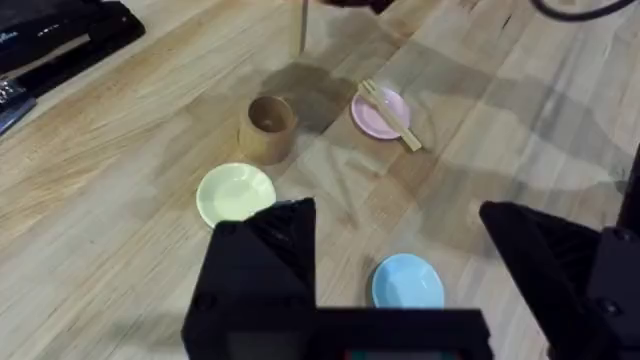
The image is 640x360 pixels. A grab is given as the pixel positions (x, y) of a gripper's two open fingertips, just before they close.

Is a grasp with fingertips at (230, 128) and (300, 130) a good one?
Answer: Yes

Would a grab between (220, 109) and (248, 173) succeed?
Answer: No

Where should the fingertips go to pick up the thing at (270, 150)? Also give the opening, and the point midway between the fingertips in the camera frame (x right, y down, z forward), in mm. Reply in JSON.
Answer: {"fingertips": [[229, 124], [302, 139]], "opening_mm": 80, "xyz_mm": [-54, -56, 394]}

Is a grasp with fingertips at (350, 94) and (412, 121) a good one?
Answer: Yes

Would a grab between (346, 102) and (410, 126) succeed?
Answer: Yes

